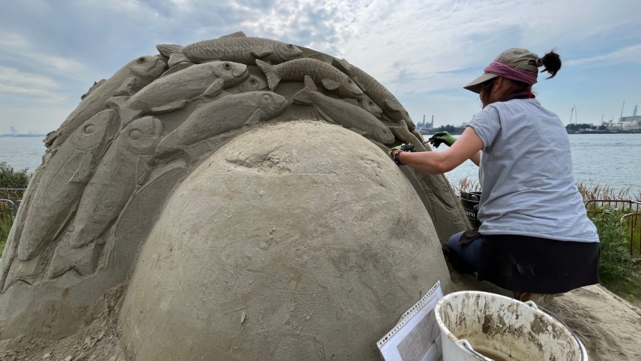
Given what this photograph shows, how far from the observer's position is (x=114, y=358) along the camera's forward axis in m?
1.58

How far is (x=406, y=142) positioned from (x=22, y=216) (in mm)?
2653

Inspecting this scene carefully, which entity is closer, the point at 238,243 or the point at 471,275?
the point at 238,243

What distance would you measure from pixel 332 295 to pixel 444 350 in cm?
50

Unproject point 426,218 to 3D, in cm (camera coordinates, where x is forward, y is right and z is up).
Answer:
(187, 65, -23)

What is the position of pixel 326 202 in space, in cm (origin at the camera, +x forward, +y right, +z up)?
(149, 3, -11)

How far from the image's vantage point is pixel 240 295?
4.42 ft

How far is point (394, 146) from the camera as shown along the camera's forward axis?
98.6 inches

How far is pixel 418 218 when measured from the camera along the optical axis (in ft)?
5.81

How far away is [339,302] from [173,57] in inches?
78.1

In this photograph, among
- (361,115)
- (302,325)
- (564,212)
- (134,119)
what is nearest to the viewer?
(302,325)

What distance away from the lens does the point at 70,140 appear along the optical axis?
1.91 meters

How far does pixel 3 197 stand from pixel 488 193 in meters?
9.00

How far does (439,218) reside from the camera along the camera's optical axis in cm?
247

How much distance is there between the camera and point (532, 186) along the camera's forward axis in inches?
65.4

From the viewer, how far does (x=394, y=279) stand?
58.9 inches

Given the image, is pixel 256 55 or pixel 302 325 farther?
pixel 256 55

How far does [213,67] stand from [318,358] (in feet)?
6.16

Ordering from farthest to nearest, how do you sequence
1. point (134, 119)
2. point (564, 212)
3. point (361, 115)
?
1. point (361, 115)
2. point (134, 119)
3. point (564, 212)

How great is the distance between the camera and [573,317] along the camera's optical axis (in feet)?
7.17

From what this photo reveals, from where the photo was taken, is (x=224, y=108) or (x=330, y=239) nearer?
(x=330, y=239)

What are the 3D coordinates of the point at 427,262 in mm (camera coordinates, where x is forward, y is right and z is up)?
(1676, 587, -449)

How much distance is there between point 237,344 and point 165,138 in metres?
1.32
